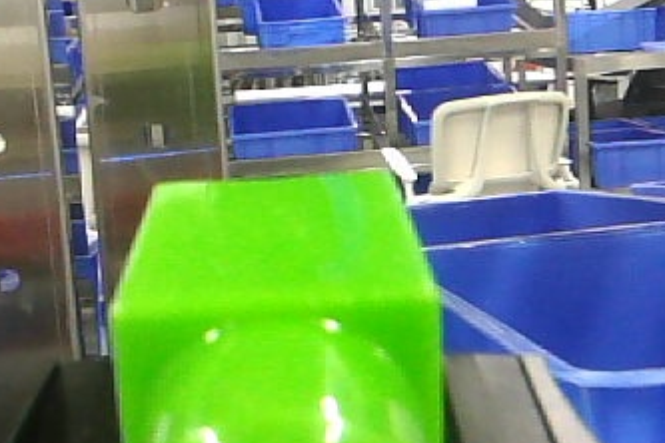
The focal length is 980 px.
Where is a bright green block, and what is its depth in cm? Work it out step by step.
Position in the image: (278, 306)
Edge pixels: (122, 426), (441, 415)
Span in the image = √((441 - 122)² + (426 - 415)²) = 319 px
True span ≈ 2.9 cm
Depth = focal length · true span / span in the image = 980 · 2.9 / 319 = 8.9 cm
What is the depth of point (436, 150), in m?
2.439
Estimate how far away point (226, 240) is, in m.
0.098
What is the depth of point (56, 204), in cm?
32.1
